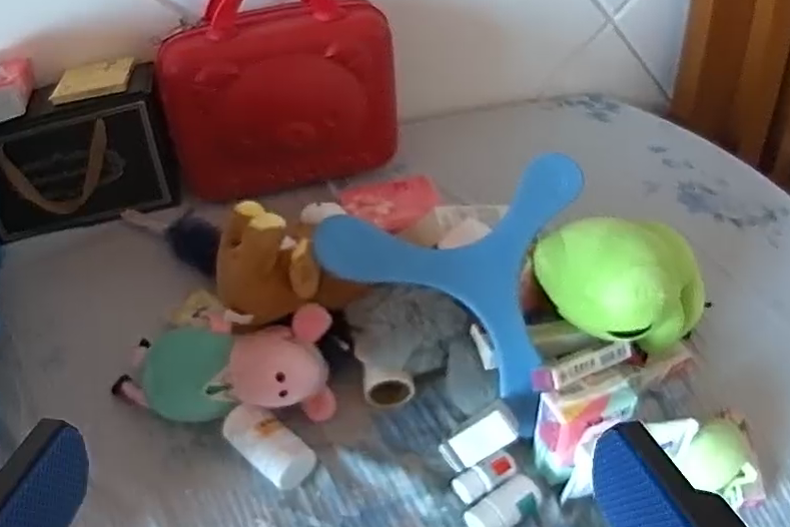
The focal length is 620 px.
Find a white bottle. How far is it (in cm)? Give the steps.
Position in the image: (266, 444)
Opposite edges: (231, 411), (305, 479)
Span in the image = sqrt((305 - 231)**2 + (479 - 411)**2) = 100 px
Real span ~ 8.7 cm
Distance from the camera = focal length * real span / span in the image = 620 * 8.7 / 100 = 53.9 cm
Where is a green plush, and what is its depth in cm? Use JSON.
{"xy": [617, 277], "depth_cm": 46.6}
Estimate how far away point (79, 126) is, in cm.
72.6
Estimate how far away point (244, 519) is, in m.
0.489
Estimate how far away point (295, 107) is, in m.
0.737
